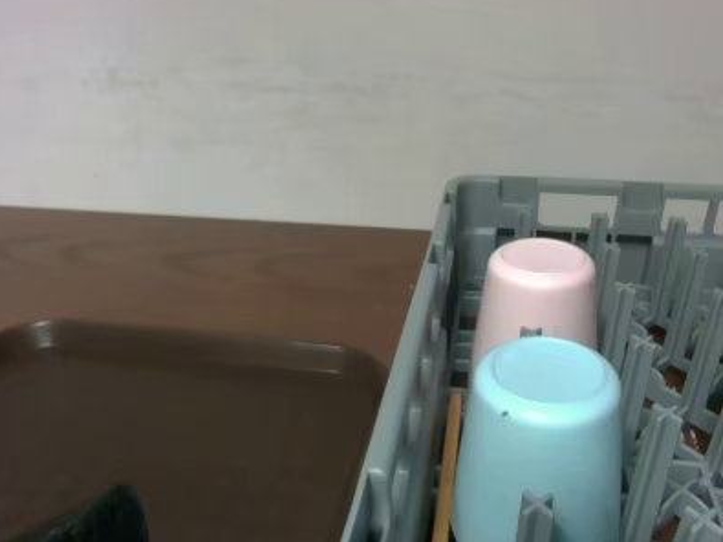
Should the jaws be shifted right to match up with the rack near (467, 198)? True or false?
True.
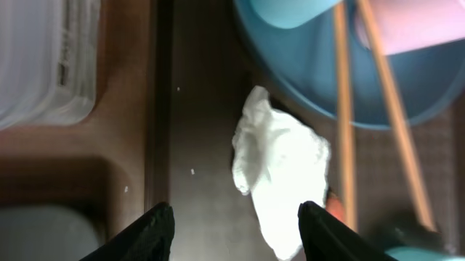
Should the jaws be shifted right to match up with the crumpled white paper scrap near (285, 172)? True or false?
True.
